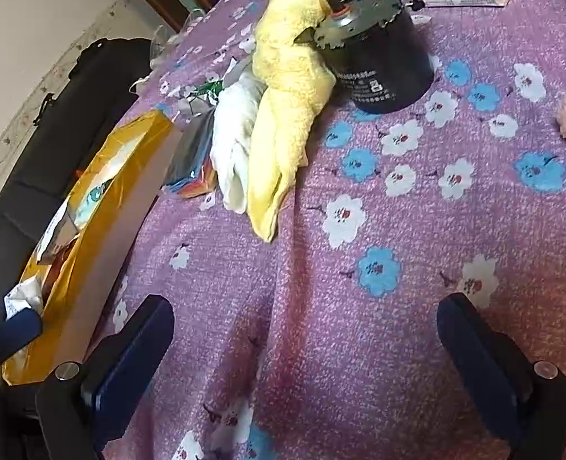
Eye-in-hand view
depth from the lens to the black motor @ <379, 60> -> 179 millimetres.
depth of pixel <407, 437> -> 114 millimetres.
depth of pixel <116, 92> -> 1281 millimetres.
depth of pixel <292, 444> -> 134 millimetres.
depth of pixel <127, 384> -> 81 millimetres.
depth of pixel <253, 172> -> 206 millimetres.
